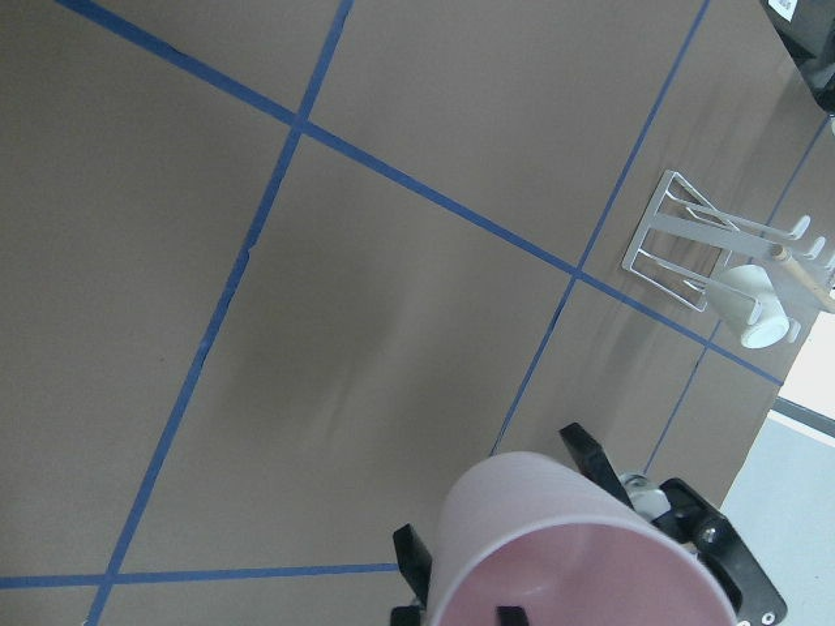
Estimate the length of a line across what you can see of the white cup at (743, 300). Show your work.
Physical size ≈ 10.2 cm
Edges: (728, 270), (766, 346)
Size in the image = √((766 − 728)² + (346 − 270)²) = 85 px
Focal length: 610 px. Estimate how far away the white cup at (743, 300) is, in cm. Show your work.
Distance = focal length × physical size ÷ size in the image = 610 × 10.2 ÷ 85 = 73.2 cm
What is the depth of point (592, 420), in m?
0.85
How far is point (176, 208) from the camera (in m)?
0.42
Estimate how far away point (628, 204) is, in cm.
72.8
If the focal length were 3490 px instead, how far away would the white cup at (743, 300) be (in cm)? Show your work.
Distance = focal length × physical size ÷ size in the image = 3490 × 10.2 ÷ 85 = 418.8 cm
